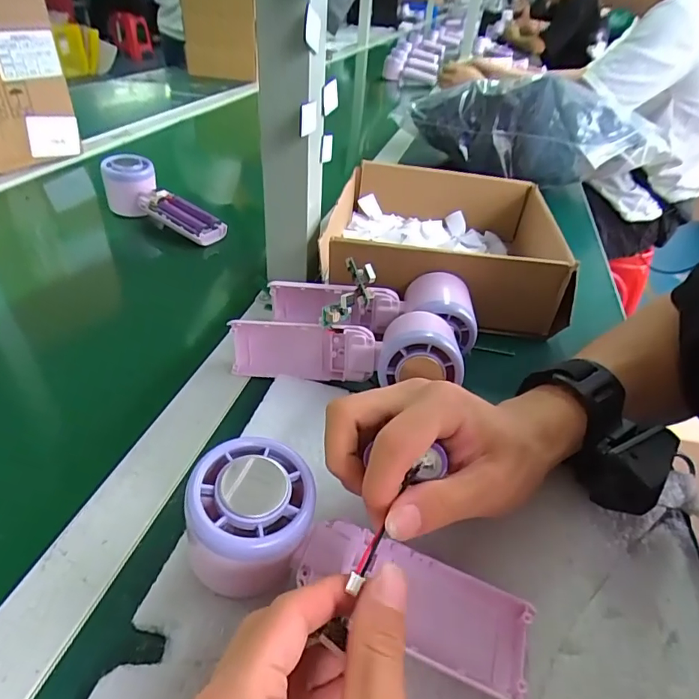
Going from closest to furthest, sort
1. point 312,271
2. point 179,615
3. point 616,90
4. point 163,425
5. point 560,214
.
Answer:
point 179,615 < point 163,425 < point 312,271 < point 560,214 < point 616,90

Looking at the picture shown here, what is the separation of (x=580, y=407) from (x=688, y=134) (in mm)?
1142

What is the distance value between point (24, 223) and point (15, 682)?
0.633 meters

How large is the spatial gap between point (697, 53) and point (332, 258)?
3.611 feet

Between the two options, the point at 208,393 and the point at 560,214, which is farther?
the point at 560,214

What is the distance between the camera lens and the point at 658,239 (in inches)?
48.52

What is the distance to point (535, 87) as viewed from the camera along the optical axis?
0.663 metres

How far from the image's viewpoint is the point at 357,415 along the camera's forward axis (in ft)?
0.733

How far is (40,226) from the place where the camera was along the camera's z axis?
68.1 centimetres

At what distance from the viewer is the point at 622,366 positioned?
309 millimetres

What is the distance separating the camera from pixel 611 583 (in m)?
0.245

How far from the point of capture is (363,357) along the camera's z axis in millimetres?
335

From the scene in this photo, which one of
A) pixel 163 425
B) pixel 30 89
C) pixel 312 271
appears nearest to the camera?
pixel 163 425

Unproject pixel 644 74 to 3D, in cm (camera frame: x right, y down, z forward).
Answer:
(63.0, -58.7, 101.3)

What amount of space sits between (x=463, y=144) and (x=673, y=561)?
62.3 cm

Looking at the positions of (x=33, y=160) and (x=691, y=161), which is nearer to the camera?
(x=33, y=160)

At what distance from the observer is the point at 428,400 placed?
8.56 inches

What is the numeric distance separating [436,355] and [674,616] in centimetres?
17.9

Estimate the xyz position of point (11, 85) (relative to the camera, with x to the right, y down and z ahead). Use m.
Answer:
(-0.423, -0.331, 0.594)

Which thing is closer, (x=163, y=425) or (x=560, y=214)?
(x=163, y=425)

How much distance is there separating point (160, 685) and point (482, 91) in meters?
0.792

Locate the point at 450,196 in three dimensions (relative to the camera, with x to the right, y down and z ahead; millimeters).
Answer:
(117, -178, 550)

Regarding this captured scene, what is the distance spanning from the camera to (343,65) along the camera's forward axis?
6.671 ft
